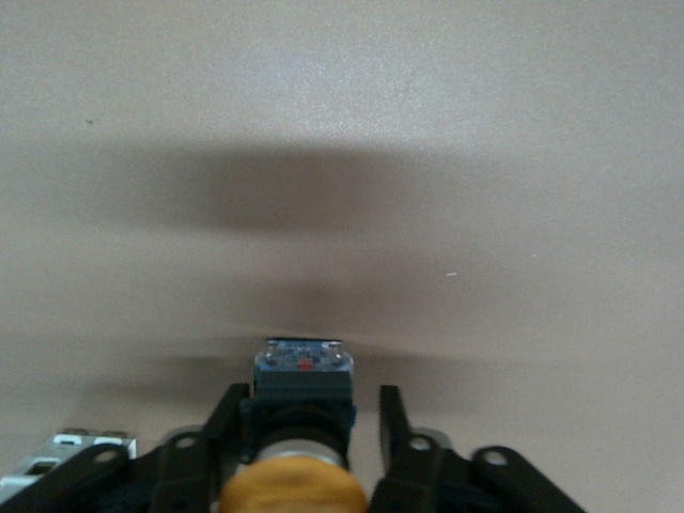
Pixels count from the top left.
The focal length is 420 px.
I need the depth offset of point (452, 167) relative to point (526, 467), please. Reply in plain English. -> Measured from the camera, point (452, 167) sits behind point (526, 467) by 5.3 cm.
